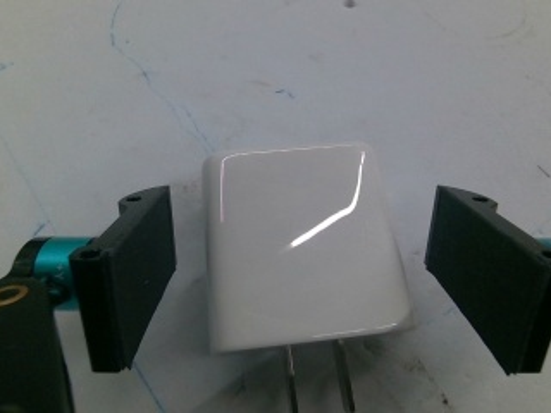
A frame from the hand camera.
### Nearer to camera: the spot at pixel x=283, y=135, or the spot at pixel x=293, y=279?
The spot at pixel x=293, y=279

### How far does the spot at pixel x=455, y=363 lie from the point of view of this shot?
0.103 meters

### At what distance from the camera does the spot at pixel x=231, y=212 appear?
0.096 meters

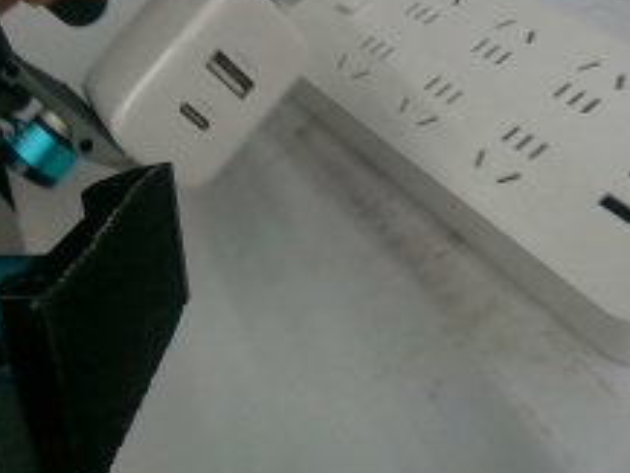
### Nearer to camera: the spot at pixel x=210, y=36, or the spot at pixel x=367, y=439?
The spot at pixel x=210, y=36

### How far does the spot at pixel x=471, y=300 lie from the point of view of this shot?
0.215 meters

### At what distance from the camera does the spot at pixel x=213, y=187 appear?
0.293 meters

